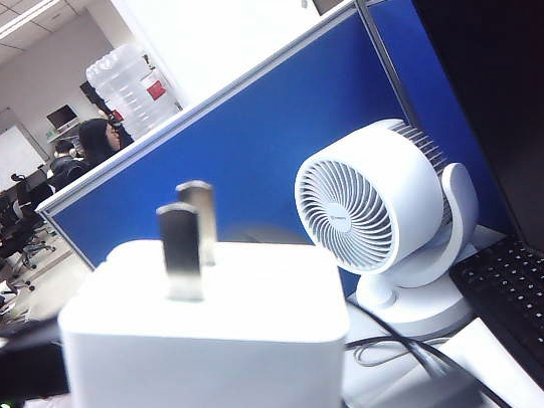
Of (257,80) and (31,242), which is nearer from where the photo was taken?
(257,80)

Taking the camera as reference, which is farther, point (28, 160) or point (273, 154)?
point (28, 160)

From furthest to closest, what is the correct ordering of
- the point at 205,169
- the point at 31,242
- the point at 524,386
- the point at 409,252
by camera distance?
the point at 31,242, the point at 205,169, the point at 409,252, the point at 524,386

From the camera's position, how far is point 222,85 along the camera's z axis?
2.257 ft

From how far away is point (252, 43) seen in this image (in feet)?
5.420

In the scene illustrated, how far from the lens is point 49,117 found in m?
5.382

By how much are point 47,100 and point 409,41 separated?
570.0 cm

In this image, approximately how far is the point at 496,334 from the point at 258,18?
1.395 metres

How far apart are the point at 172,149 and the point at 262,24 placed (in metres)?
1.120

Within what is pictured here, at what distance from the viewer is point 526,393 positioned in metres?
0.498

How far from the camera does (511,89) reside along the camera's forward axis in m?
0.342

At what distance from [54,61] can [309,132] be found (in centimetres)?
560.4

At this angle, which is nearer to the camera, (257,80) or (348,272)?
(257,80)

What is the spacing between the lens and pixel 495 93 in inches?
14.12

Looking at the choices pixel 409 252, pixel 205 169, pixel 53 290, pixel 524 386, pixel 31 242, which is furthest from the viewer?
pixel 31 242

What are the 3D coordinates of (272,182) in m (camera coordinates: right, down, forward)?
(0.000, -0.035, 0.746)

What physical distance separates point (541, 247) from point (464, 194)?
18.8 centimetres

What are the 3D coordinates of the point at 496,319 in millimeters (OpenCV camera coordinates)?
(272, 140, 560)

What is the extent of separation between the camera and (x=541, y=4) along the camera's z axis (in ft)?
0.918

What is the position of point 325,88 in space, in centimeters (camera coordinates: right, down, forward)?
(8.5, -18.3, 73.5)

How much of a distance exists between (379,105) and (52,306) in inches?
140.89

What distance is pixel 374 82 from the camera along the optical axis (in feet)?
2.498

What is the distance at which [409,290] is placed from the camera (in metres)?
0.689
